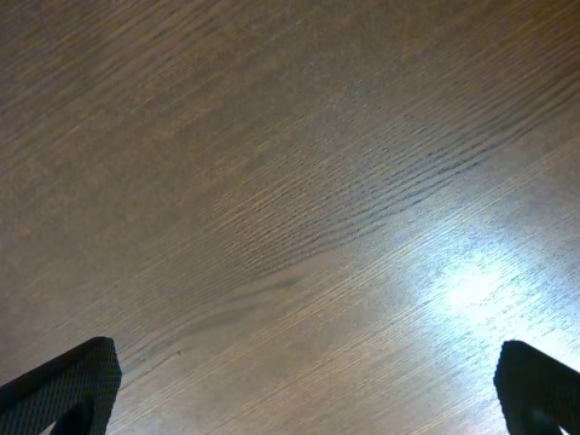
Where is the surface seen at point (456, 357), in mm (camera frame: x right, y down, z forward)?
(140, 118, 324)

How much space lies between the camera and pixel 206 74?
25.1 centimetres

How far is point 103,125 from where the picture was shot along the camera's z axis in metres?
0.254

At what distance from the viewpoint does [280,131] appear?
263 mm

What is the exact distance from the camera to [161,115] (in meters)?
0.255

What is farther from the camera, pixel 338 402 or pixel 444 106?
pixel 338 402

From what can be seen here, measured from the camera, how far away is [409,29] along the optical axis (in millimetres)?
253

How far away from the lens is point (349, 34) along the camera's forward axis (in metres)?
0.251

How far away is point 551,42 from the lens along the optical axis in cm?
26.2

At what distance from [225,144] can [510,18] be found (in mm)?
210

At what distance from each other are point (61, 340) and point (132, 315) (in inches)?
2.14

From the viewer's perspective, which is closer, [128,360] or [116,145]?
[116,145]

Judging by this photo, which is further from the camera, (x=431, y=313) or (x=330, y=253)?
(x=431, y=313)

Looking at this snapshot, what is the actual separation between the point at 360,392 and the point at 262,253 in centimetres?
14.9

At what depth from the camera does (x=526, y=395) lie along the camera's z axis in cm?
8.1

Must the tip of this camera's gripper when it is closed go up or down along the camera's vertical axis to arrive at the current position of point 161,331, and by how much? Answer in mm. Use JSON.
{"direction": "down", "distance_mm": 50}

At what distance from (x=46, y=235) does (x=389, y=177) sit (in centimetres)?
23.9

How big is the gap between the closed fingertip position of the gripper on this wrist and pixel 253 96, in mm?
199

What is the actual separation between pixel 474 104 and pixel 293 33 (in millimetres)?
135

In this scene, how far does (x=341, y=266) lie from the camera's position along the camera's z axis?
0.961 ft

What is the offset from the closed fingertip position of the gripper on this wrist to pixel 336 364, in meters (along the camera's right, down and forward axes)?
(0.034, 0.084, 0.220)

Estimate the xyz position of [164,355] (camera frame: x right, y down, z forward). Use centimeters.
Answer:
(-9.4, 10.5, 30.0)

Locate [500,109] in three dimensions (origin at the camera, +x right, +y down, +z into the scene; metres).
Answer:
(0.150, -0.077, 0.271)

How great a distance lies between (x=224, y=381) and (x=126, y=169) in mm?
176

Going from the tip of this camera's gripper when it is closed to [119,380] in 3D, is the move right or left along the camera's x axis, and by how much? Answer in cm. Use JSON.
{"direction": "left", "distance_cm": 4.6}
